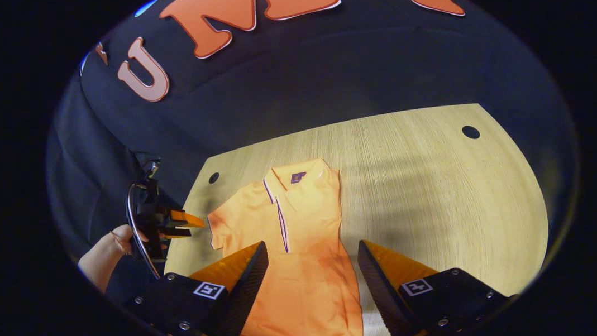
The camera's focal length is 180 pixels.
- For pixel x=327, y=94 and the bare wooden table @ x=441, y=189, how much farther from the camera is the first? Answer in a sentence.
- From the viewpoint, pixel x=327, y=94 is farther than the bare wooden table @ x=441, y=189 by approximately 6.1 inches.
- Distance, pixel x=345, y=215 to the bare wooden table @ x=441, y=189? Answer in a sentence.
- The actual distance between pixel x=345, y=215 and the bare wooden table @ x=441, y=189 is close to 8.4 inches.
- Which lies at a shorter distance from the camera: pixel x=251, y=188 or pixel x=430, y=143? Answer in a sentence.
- Depth-wise, of pixel x=251, y=188 and pixel x=430, y=143, the nearer is pixel x=430, y=143.
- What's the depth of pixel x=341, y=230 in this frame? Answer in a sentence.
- The distance from the camera to pixel x=341, y=230 comes out to 12.6 inches.
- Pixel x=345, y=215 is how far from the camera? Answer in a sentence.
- The z-distance from the camera to pixel x=345, y=215 is 13.4 inches.
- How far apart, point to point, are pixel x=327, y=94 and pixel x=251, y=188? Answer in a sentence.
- Pixel x=251, y=188 lies at a distance from pixel x=327, y=94 of about 14.2 inches.
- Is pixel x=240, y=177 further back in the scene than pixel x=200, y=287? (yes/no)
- Yes
